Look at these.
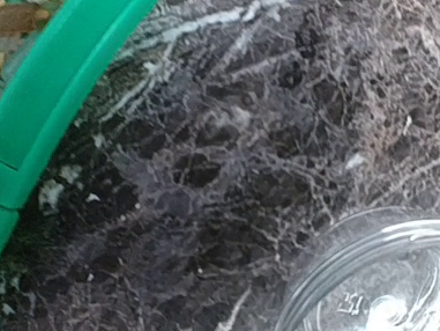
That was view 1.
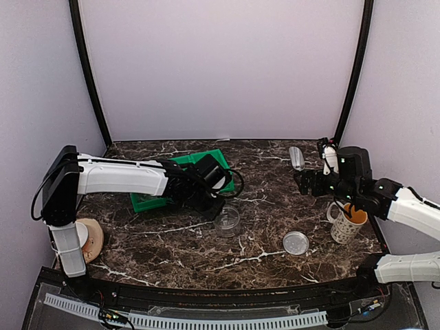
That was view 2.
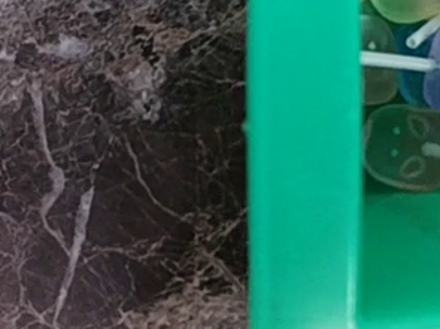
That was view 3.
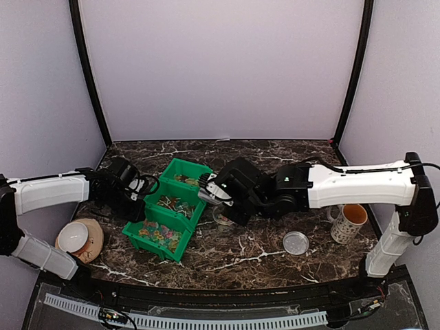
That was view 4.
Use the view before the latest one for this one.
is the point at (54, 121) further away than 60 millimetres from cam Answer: Yes.
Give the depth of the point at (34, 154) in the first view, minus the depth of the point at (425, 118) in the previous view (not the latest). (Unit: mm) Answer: 27 millimetres.
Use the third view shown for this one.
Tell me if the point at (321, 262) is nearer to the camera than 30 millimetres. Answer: No.
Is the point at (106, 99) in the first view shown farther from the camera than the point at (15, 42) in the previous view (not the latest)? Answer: Yes.
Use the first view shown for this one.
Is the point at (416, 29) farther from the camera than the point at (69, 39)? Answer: Yes.
